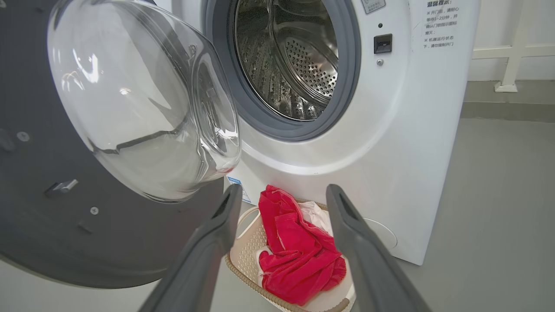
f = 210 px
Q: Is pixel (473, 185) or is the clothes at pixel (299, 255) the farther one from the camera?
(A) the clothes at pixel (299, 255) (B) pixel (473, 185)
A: B
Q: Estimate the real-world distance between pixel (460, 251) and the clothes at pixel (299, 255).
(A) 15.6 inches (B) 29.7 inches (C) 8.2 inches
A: A
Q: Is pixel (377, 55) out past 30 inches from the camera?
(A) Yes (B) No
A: B
